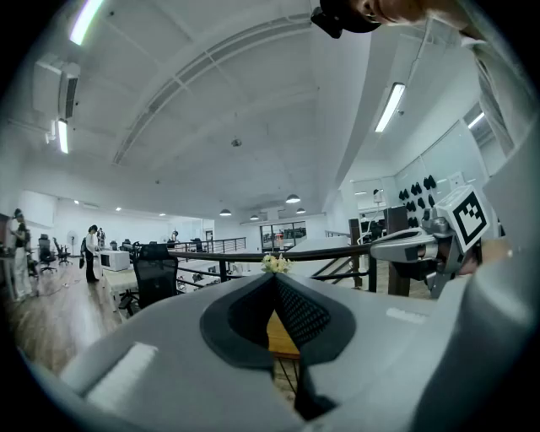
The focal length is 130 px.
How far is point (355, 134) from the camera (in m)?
1.08
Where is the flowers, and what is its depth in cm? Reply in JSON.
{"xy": [275, 264], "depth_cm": 71.4}
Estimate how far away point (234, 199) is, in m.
5.49
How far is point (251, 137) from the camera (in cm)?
274.0
